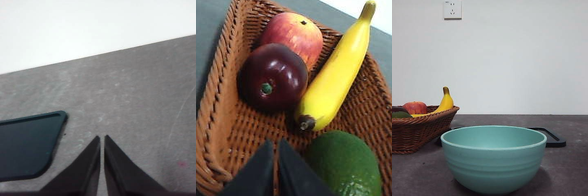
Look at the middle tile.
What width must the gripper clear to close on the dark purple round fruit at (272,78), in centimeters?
6.2 centimeters

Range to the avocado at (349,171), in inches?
9.2 inches

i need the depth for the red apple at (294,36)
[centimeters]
34.3 centimeters

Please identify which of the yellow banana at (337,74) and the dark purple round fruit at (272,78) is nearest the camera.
The dark purple round fruit

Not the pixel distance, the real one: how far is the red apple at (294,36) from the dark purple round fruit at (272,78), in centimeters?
6.9 centimeters

